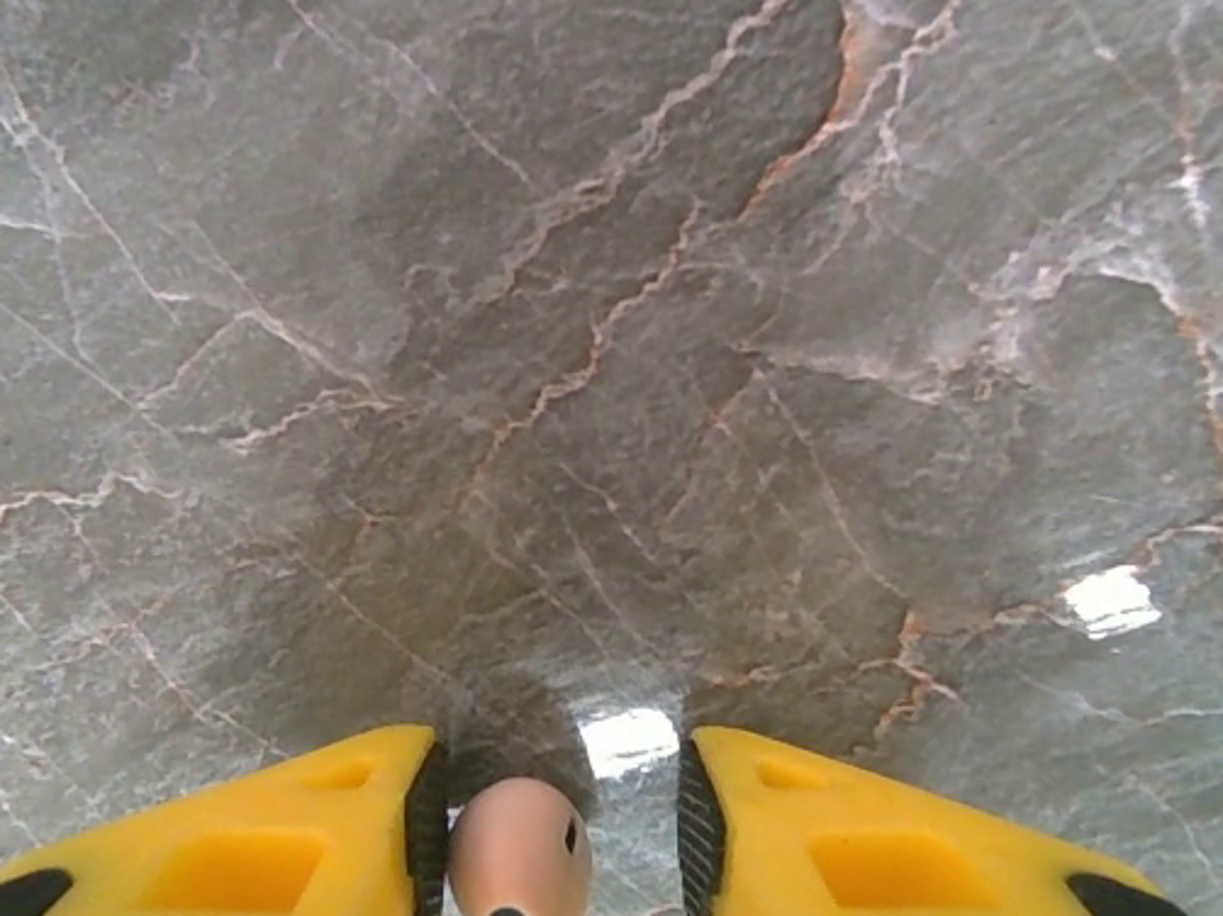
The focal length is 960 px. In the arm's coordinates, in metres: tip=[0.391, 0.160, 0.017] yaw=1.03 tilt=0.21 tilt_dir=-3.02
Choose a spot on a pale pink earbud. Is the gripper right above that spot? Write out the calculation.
Pale pink earbud: pixel (520, 856)
Going straight down, the gripper lands at: (564, 769)
Error right in the image ≈ -0.003 m
Error up in the image ≈ -0.002 m
Image right, in the arm's axes = (cos(yaw), sin(yaw)) = (cos(1.03), sin(1.03)) = (0.515, 0.857)
Image up, in the arm's axes = (-sin(yaw), cos(yaw)) = (-0.857, 0.515)
Move = error right · image right + error up · image up = -0.003 · (0.515, 0.857) + (-0.002) · (-0.857, 0.515) = (0.000, -0.004) m
New position = tip + move = (0.391, 0.160) + (0.000, -0.004) = (0.391, 0.156) m
Length of the move = √(0.000² + (-0.004)²) = 0.004 m
Lined up (within 0.02 m)? 0.004 < 0.02, so yes
